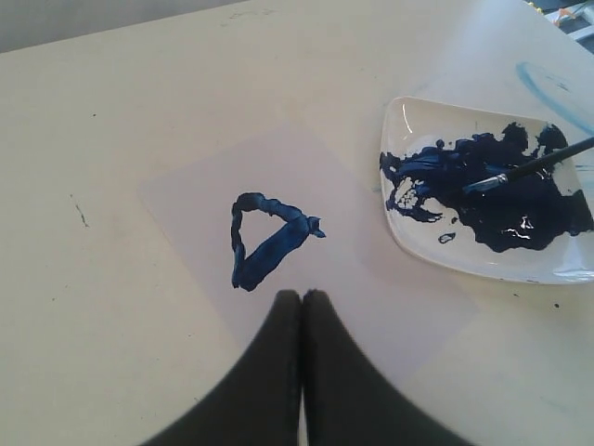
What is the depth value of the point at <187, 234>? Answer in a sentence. The depth is 17.5 inches.
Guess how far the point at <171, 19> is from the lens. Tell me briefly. Close to 24.9 inches.
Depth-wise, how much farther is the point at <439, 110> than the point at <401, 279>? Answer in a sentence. I'd say 5.0 inches.
